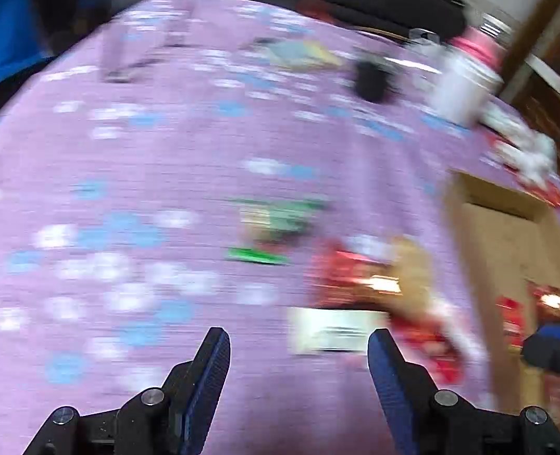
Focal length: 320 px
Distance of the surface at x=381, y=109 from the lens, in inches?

Approximately 15.6in

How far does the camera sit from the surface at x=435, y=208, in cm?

Approximately 30.6cm

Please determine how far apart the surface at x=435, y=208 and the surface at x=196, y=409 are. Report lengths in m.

Approximately 0.305m

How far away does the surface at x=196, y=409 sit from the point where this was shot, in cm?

Approximately 7.3cm

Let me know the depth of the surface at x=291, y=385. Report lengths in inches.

Approximately 7.2in

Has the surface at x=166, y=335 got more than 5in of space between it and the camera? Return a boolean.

True

